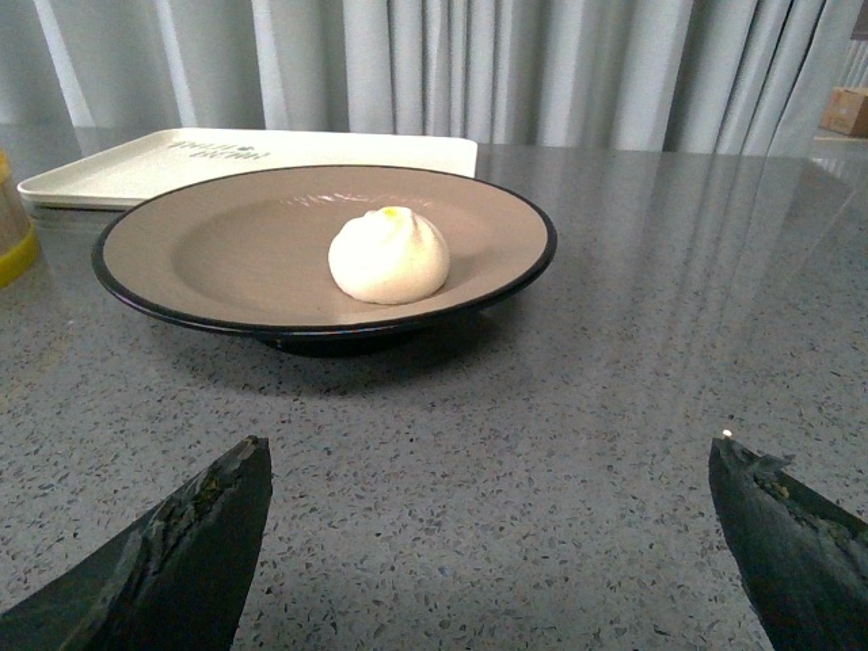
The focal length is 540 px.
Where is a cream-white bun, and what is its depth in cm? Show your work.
Location: (387, 254)
Edge pixels: (332, 271), (445, 242)
Size in pixels = √((445 - 332)² + (271 - 242)²) = 117 px
Actual size ≈ 5.6 cm
Depth = focal length × actual size / size in pixels = 540 × 5.6 / 117 = 25.8 cm
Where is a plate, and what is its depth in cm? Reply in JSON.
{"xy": [224, 254], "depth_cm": 29.5}
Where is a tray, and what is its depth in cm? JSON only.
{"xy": [118, 176], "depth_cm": 53.1}
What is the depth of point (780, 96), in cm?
62.8
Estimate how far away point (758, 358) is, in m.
0.27
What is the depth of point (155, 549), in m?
0.07
